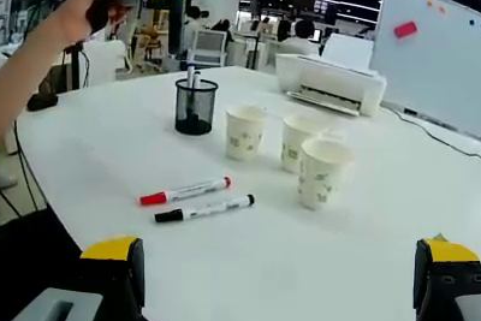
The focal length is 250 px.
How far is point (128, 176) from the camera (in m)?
0.323
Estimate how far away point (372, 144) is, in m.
0.636
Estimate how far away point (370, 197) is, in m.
0.398
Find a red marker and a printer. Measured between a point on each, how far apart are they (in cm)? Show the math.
Red marker: at (207, 186), depth ≈ 33.8 cm
Printer: at (310, 78), depth ≈ 94.9 cm
Difference across the image ≈ 35.3 cm
Depth difference = 94.9 − 33.8 = 61.1 cm
Distance = √(difference across the image² + depth difference²) = √(35.3² + 61.1²) = 70.6 cm
